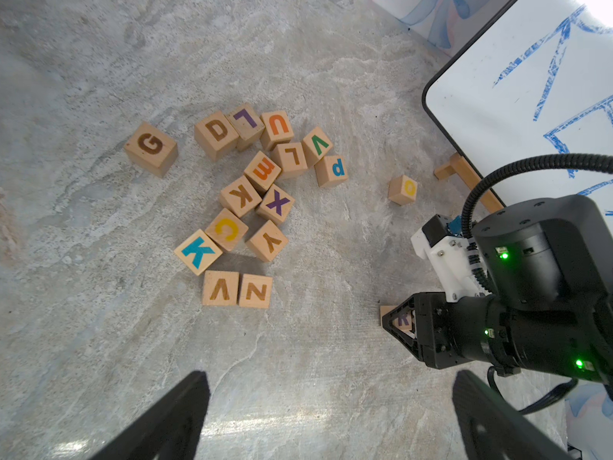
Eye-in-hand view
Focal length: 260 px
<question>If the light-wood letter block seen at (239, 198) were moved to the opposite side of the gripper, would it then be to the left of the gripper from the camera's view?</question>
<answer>No.</answer>
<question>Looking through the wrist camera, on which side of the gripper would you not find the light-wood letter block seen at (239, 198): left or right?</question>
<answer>Right.</answer>
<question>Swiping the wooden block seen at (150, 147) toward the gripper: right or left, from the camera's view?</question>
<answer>Right.</answer>
